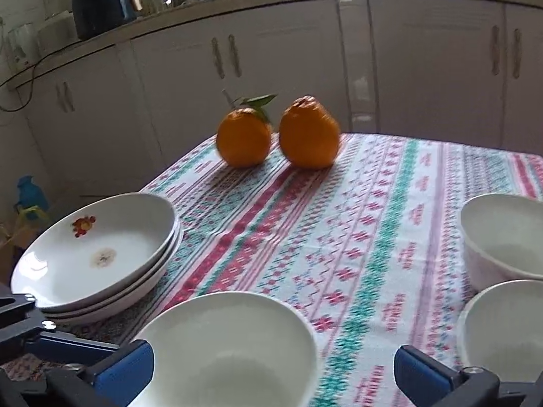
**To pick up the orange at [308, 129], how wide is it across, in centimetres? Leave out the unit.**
8

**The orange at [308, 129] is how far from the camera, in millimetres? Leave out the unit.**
429

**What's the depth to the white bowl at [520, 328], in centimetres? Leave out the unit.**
20

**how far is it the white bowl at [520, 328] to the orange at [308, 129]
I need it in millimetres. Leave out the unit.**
326

